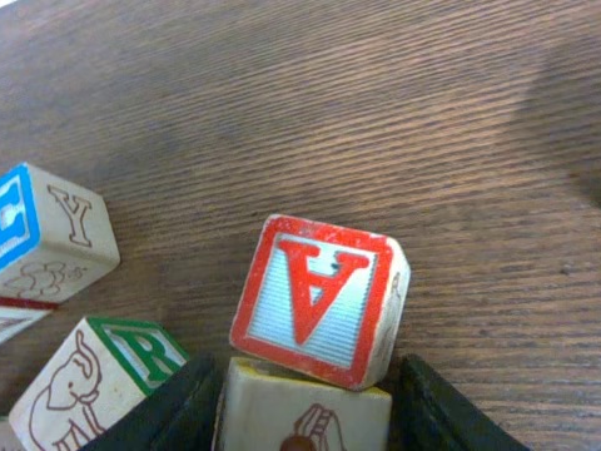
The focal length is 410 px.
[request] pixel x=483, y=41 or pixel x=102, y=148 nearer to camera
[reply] Pixel x=483, y=41
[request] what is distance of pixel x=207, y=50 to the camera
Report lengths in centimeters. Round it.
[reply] 16 centimetres
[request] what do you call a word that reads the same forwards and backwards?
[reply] a word that reads the same both ways is called a palindrome.
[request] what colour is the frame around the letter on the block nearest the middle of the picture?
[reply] red
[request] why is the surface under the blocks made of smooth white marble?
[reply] it isn't, it's brown with a wood grain
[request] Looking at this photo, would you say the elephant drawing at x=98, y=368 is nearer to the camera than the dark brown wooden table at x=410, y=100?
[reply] Yes
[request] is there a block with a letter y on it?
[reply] yes, on the left
